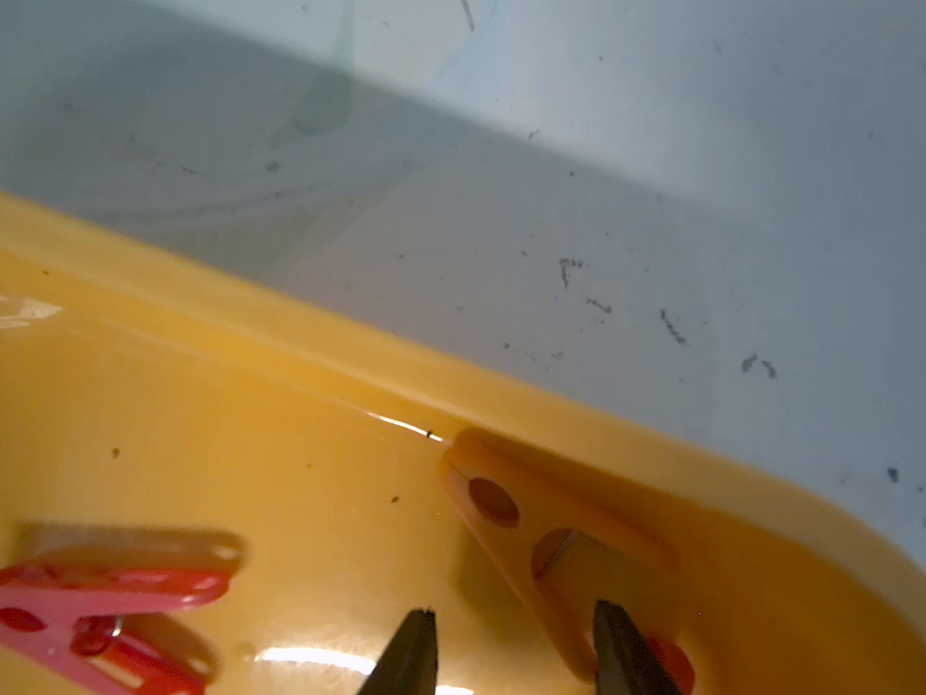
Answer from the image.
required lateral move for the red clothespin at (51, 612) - Left.
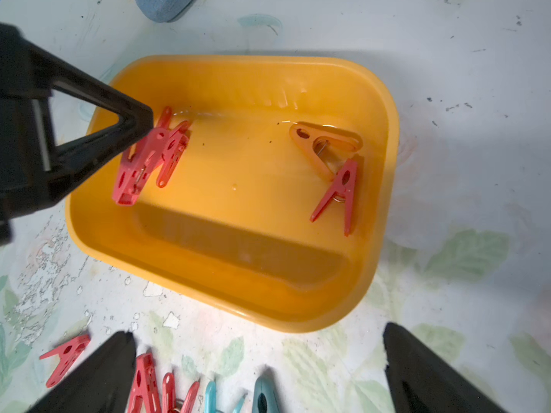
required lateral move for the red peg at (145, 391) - Left.
